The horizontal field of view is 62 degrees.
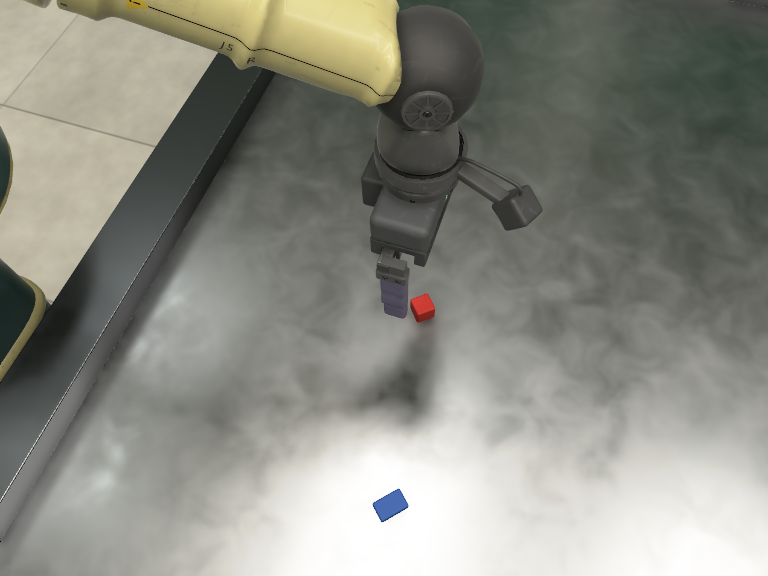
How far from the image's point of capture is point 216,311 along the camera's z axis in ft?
2.653

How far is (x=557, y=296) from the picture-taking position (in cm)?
80.8

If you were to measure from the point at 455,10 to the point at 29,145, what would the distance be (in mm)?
1648

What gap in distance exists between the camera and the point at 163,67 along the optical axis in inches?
88.93

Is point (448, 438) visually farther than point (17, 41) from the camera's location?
No

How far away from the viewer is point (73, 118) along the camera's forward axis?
7.065ft

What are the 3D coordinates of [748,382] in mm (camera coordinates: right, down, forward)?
(426, 110, 749)

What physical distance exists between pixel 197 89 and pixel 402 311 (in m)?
0.560

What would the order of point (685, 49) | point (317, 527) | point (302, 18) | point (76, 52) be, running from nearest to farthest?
1. point (302, 18)
2. point (317, 527)
3. point (685, 49)
4. point (76, 52)

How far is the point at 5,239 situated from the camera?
1927mm

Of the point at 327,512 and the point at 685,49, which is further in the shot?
the point at 685,49

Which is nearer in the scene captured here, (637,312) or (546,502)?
(546,502)

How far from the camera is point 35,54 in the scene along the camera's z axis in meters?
2.305

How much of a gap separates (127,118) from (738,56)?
6.012ft

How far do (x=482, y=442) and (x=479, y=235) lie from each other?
27.8cm

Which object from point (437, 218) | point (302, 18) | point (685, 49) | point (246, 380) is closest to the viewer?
point (302, 18)

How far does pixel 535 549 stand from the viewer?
668mm

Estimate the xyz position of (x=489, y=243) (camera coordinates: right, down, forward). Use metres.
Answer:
(0.140, -0.059, 0.847)

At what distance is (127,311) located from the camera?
791 mm

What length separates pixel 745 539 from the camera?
0.668 metres

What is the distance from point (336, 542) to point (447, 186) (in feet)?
1.348

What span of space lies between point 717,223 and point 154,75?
6.489ft

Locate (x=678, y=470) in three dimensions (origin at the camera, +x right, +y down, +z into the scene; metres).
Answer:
(0.323, 0.200, 0.703)
